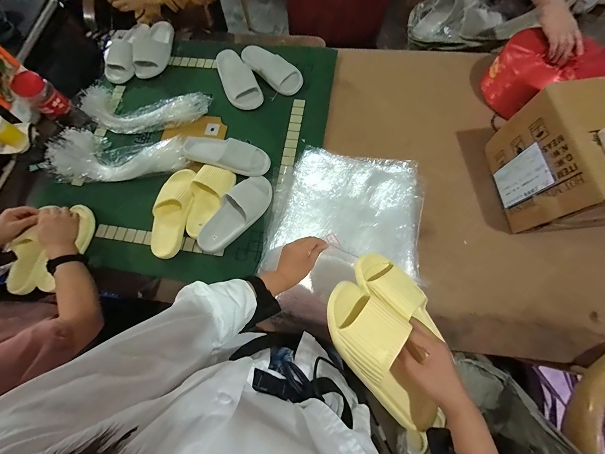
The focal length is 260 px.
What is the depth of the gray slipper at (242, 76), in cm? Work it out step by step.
Opposite edges: (222, 50), (251, 110)
True size across the line of sight ~ 22.8 cm
Size in pixels = sqrt((251 - 222)**2 + (110 - 50)**2) = 67 px
Depth = focal length * true size / size in pixels = 260 * 22.8 / 67 = 88.5 cm
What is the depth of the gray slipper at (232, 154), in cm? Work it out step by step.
Opposite edges: (184, 141), (270, 167)
True size across the line of sight ~ 26.8 cm
Size in pixels = sqrt((270 - 184)**2 + (167 - 141)**2) = 90 px
Depth = focal length * true size / size in pixels = 260 * 26.8 / 90 = 77.4 cm
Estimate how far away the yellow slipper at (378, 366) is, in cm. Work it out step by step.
Opposite edges: (330, 295), (436, 417)
True size across the line of sight ~ 25.4 cm
Size in pixels = sqrt((436 - 330)**2 + (417 - 295)**2) = 162 px
Depth = focal length * true size / size in pixels = 260 * 25.4 / 162 = 40.8 cm
